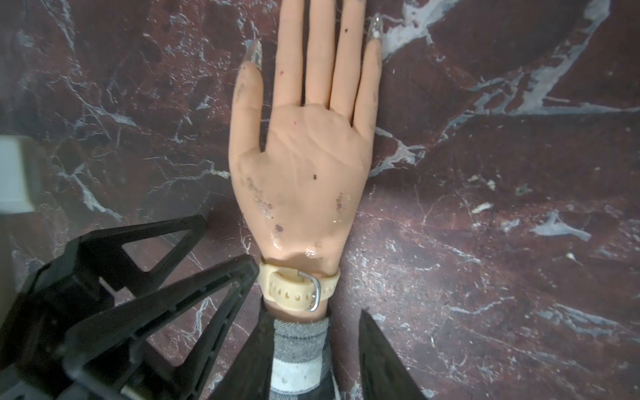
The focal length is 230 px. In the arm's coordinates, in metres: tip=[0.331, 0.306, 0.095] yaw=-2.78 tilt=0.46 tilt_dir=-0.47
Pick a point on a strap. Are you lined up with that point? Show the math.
Strap: pixel (287, 286)
Going straight down, the gripper lands at: (350, 254)
Offset right in the picture ≈ -0.030 m
Offset up in the picture ≈ -0.005 m
Picture right, in the arm's axes = (cos(yaw), sin(yaw)) = (cos(-2.78), sin(-2.78)) = (-0.935, -0.354)
Picture up, in the arm's axes = (-sin(yaw), cos(yaw)) = (0.354, -0.935)
Move = offset right * picture right + offset up * picture up = -0.030 * (-0.935, -0.354) + (-0.005) * (0.354, -0.935) = (0.026, 0.015) m
New position = tip + move = (0.331, 0.306) + (0.026, 0.015) = (0.357, 0.321) m
Distance to move = sqrt(0.026^2 + 0.015^2) = 0.030 m
Lined up (within 0.02 m)? 0.030 >= 0.02, so no
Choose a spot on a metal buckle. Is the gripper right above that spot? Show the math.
Metal buckle: pixel (312, 278)
Going straight down, the gripper lands at: (350, 254)
Offset right in the picture ≈ -0.017 m
Offset up in the picture ≈ -0.001 m
Picture right, in the arm's axes = (cos(yaw), sin(yaw)) = (cos(-2.78), sin(-2.78)) = (-0.935, -0.354)
Picture up, in the arm's axes = (-sin(yaw), cos(yaw)) = (0.354, -0.935)
Move = offset right * picture right + offset up * picture up = -0.017 * (-0.935, -0.354) + (-0.001) * (0.354, -0.935) = (0.016, 0.007) m
New position = tip + move = (0.331, 0.306) + (0.016, 0.007) = (0.347, 0.313) m
Distance to move = sqrt(0.016^2 + 0.007^2) = 0.017 m
Lined up (within 0.02 m)? 0.017 < 0.02, so yes
